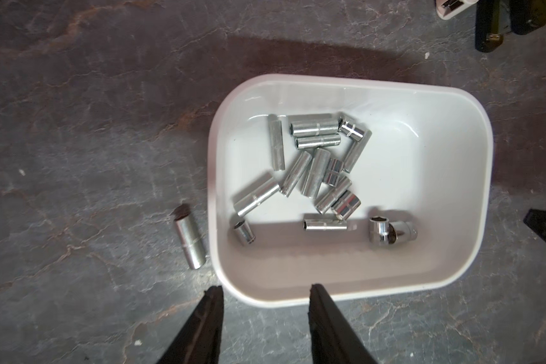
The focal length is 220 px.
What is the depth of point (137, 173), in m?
0.201
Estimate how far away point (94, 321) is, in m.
0.206
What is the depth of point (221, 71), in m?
0.206
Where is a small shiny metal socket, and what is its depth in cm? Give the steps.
Position in the image: (296, 172)
Endpoints: (282, 193), (308, 152)
Size in pixels = sqrt((308 - 282)^2 + (193 - 152)^2) = 49 px
True size ≈ 4.8 cm
Distance = focal length * true size / size in pixels = 220 * 4.8 / 49 = 21.6 cm
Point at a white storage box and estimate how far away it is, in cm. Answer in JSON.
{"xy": [419, 176], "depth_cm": 24.9}
